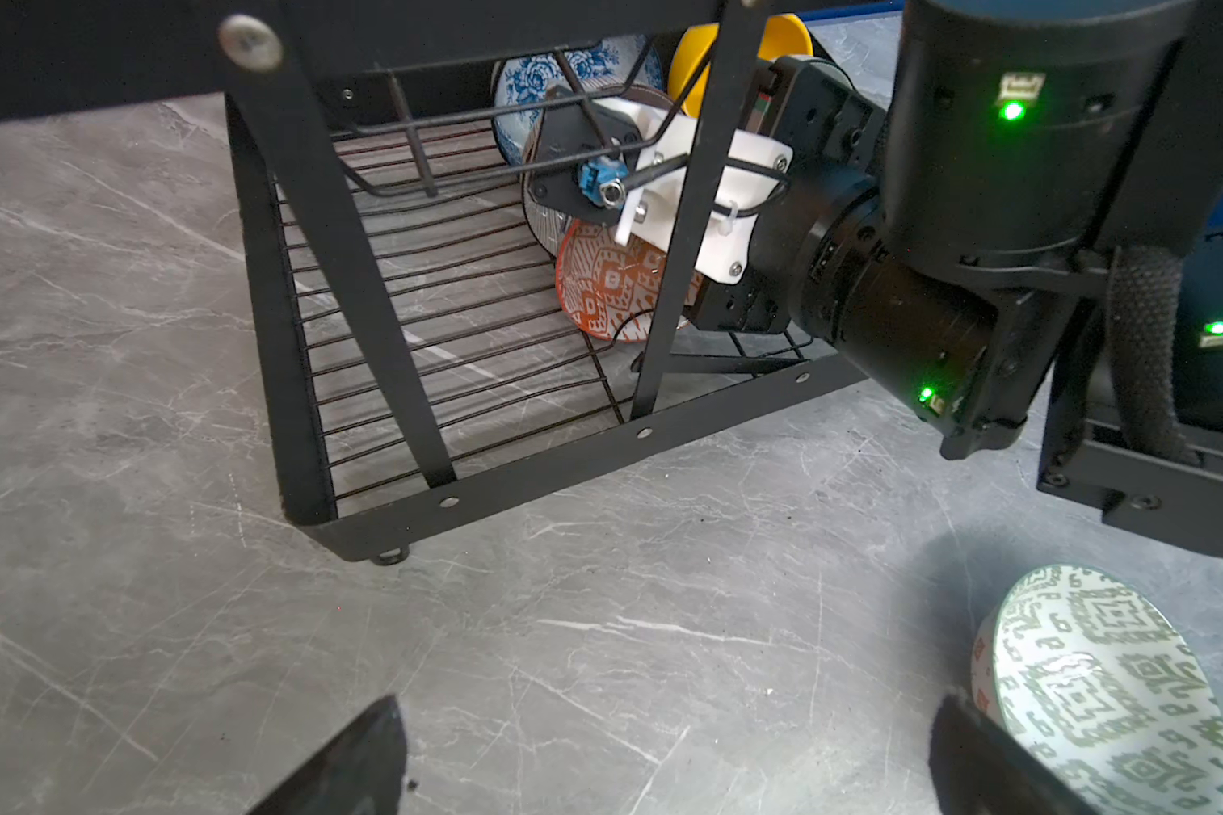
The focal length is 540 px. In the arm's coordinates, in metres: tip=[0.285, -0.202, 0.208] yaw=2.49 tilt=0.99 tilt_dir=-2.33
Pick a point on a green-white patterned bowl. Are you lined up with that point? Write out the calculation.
Green-white patterned bowl: at (1087, 675)
Spot straight below the gripper: (598, 740)
Gap right in the picture ≈ 0.266 m
Gap up in the picture ≈ 0.027 m
Picture right, in the arm's axes = (cos(yaw), sin(yaw)) = (cos(2.49), sin(2.49)) = (-0.795, 0.606)
Picture up, in the arm's axes = (-sin(yaw), cos(yaw)) = (-0.606, -0.795)
Move = gap right · picture right + gap up · picture up = 0.266 · (-0.795, 0.606) + 0.027 · (-0.606, -0.795) = (-0.228, 0.140) m
Target = tip + move = (0.285, -0.202) + (-0.228, 0.140) = (0.057, -0.062) m
Length of the move = √((-0.228)² + 0.140²) = 0.268 m
Lined up (within 0.02 m)? 0.268 ≥ 0.02, so no
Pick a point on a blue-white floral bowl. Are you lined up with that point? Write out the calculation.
Blue-white floral bowl: at (527, 76)
Spot straight below the gripper: (598, 740)
Gap right in the picture ≈ -0.074 m
Gap up in the picture ≈ 0.369 m
Picture right, in the arm's axes = (cos(yaw), sin(yaw)) = (cos(2.49), sin(2.49)) = (-0.795, 0.606)
Picture up, in the arm's axes = (-sin(yaw), cos(yaw)) = (-0.606, -0.795)
Move = gap right · picture right + gap up · picture up = -0.074 · (-0.795, 0.606) + 0.369 · (-0.606, -0.795) = (-0.165, -0.338) m
Target = tip + move = (0.285, -0.202) + (-0.165, -0.338) = (0.120, -0.540) m
Length of the move = √((-0.165)² + (-0.338)²) = 0.376 m
Lined up (within 0.02 m)? 0.376 ≥ 0.02, so no
